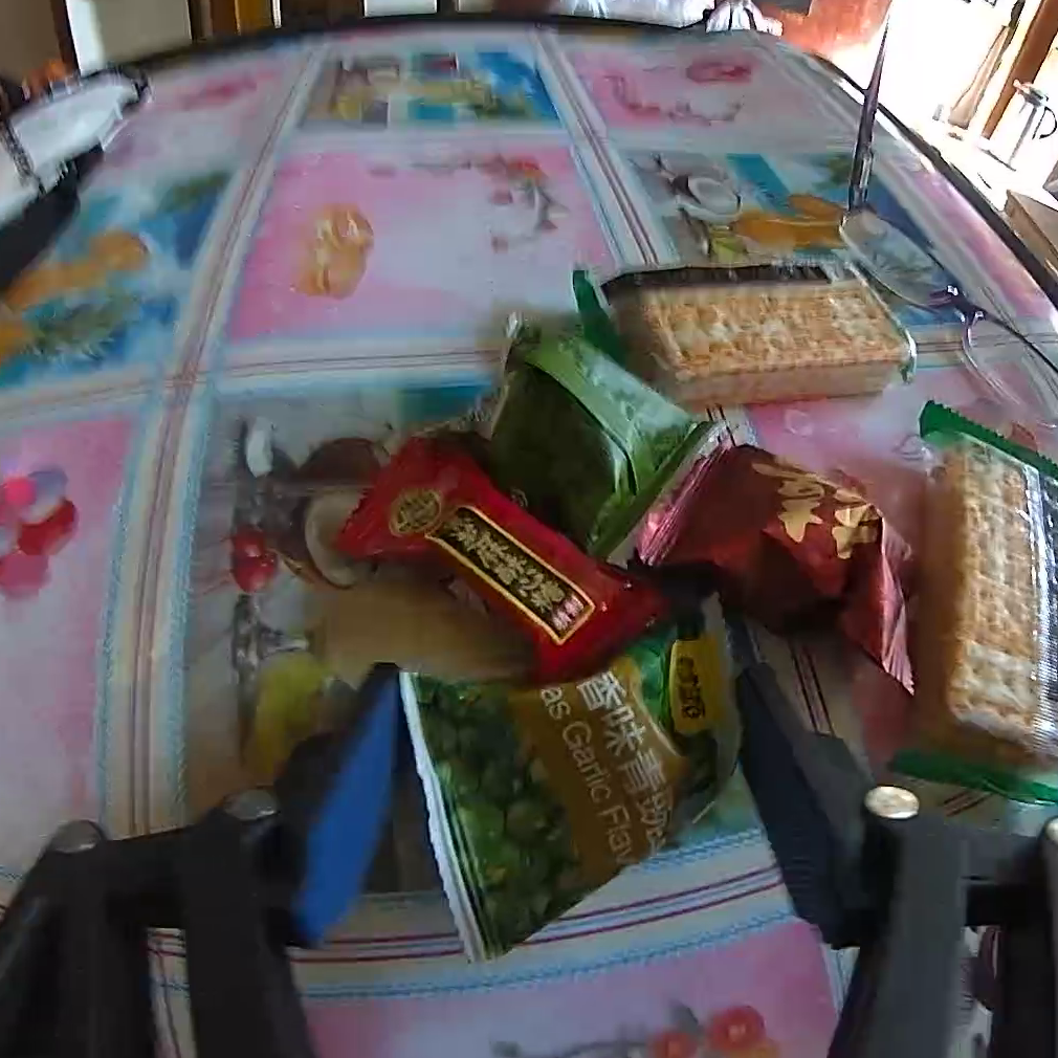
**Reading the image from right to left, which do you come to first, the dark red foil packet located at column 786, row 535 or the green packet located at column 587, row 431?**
the dark red foil packet

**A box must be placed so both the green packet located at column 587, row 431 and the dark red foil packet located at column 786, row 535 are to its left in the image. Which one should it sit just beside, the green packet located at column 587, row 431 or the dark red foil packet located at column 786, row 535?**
the dark red foil packet

